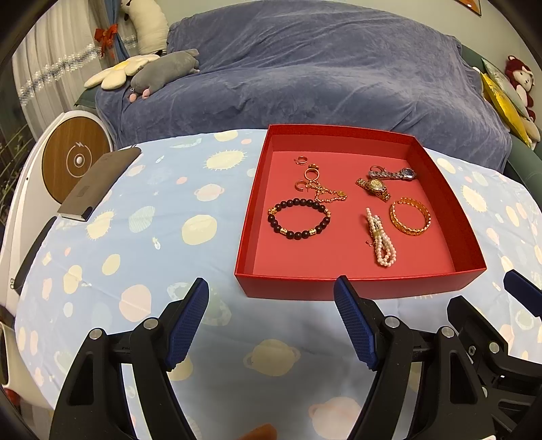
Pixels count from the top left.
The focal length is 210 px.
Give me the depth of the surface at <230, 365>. 14.6 centimeters.
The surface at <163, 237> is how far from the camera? 23.6 centimeters.
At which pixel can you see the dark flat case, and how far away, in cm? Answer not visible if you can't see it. <98, 183>, 31.2 centimeters
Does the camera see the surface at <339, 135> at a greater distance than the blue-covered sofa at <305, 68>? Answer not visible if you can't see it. No.
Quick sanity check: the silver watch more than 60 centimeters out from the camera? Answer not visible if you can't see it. No.
